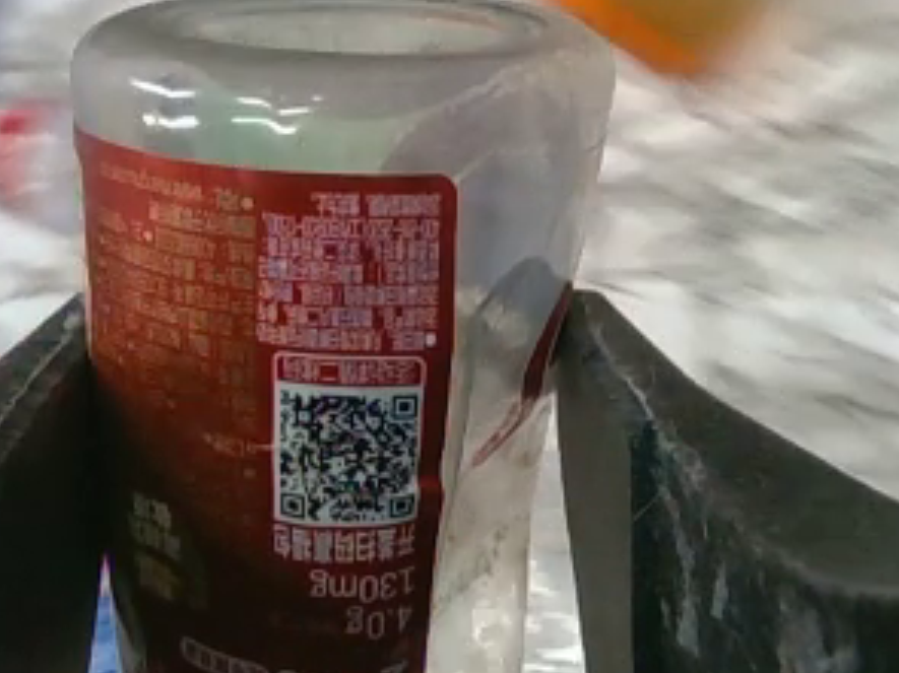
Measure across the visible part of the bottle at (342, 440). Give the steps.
Actual size: about 4.7 cm
Edge pixels: (108, 440), (543, 440)
Size in the image = 543 - 108 = 435 px
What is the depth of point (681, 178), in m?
0.34
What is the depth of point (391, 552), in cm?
11.5
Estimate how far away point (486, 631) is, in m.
0.13
